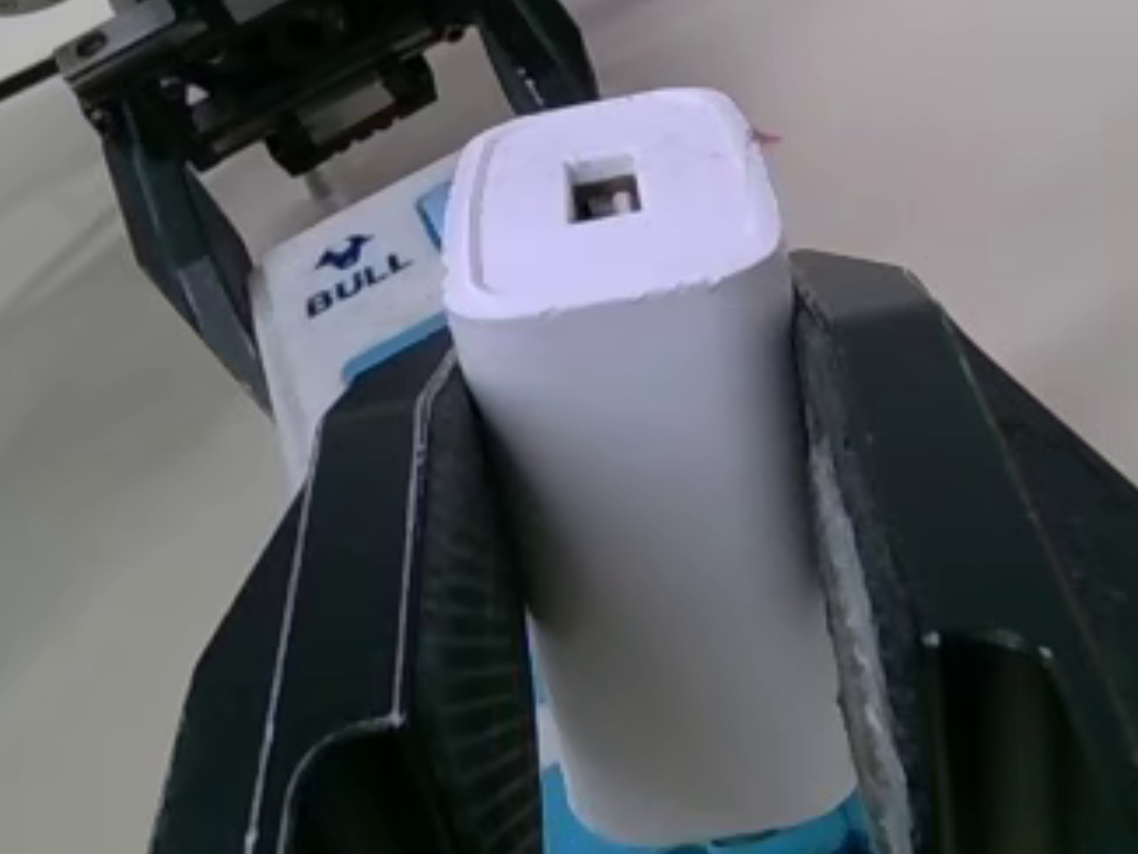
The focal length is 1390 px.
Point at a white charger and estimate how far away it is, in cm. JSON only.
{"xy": [621, 299], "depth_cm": 8.2}
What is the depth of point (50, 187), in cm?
40.6
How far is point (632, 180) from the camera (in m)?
0.097
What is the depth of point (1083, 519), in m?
0.066
